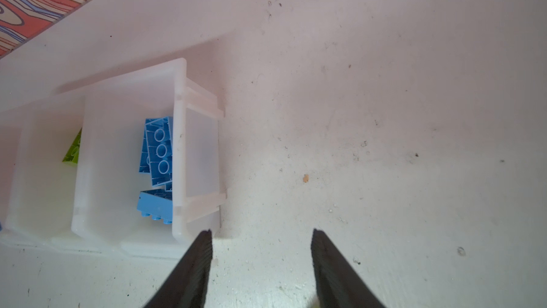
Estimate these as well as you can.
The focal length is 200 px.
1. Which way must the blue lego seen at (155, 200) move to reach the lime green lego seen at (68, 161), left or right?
Left
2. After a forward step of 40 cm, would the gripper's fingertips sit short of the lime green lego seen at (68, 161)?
No
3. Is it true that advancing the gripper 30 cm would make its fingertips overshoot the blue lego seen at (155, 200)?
Yes
